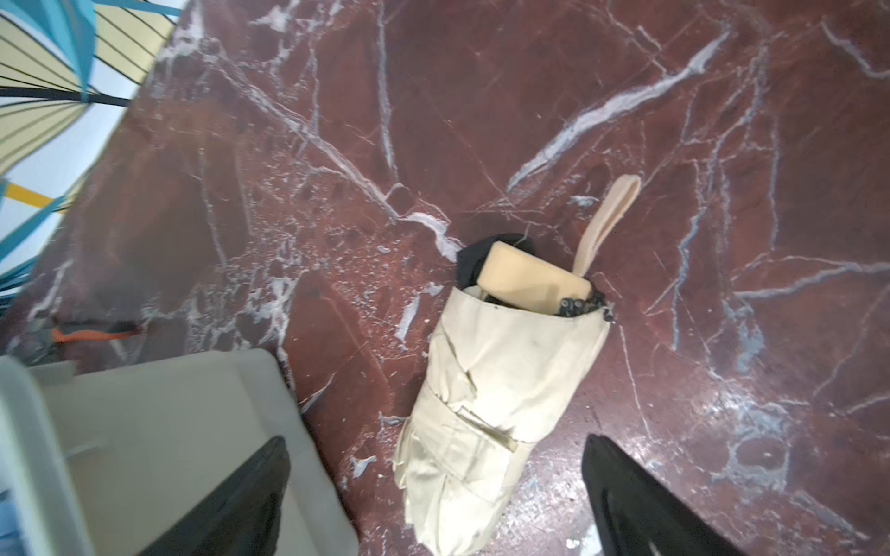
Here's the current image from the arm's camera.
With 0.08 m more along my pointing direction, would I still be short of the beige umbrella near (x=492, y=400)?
No
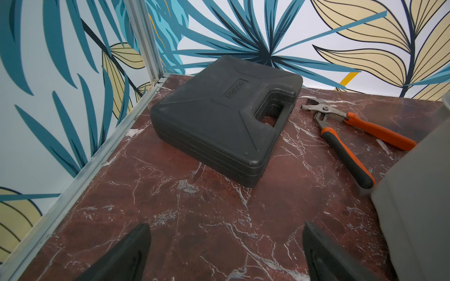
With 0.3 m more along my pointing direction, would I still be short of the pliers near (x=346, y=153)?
No
